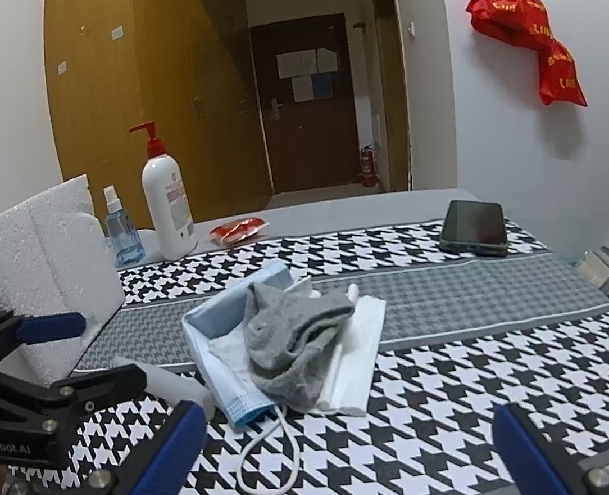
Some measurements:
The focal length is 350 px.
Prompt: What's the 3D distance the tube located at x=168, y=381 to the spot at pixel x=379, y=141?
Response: 3.267 meters

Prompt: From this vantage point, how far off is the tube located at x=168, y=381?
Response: 0.207 meters

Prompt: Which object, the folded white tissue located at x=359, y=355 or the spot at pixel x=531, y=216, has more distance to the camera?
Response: The spot at pixel x=531, y=216

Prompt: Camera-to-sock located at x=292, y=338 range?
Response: 0.201 meters

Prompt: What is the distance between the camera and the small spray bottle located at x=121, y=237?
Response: 0.494 meters

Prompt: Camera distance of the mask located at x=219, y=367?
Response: 0.198 meters

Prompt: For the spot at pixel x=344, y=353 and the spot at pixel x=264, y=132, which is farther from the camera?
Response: The spot at pixel x=264, y=132

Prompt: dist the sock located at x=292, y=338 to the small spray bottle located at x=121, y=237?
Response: 0.416 meters

